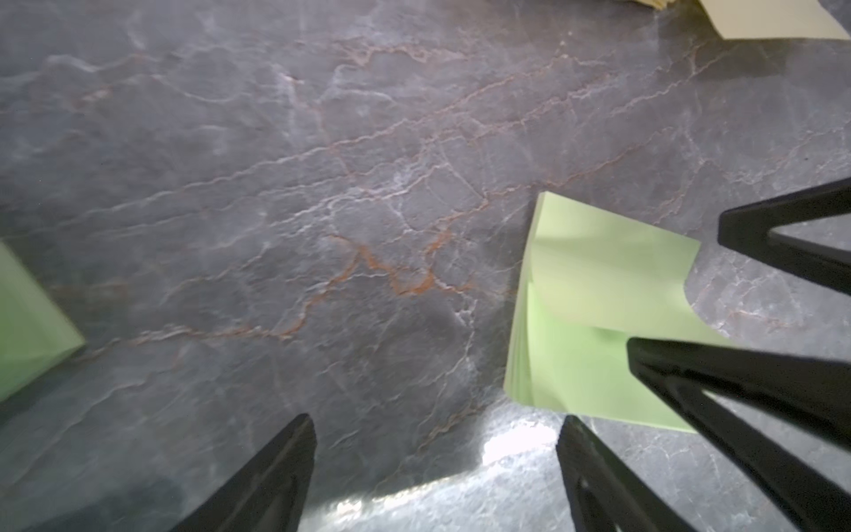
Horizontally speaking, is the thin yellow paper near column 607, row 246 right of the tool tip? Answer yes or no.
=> Yes.
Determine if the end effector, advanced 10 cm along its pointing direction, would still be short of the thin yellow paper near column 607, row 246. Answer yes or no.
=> No.
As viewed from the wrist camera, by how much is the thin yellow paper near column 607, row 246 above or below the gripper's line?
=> Up 3.6 cm.
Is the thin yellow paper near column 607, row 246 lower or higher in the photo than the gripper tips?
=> Higher.
